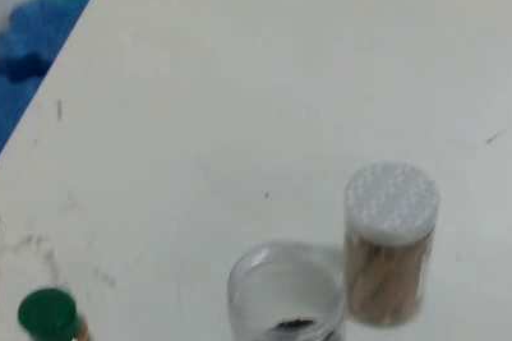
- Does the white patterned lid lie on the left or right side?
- Right.
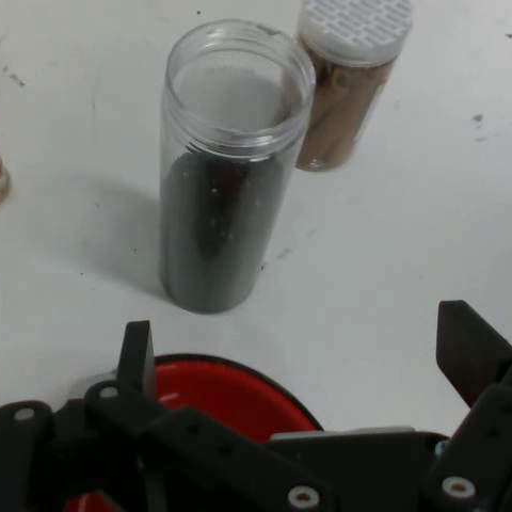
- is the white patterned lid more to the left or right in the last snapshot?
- Right.
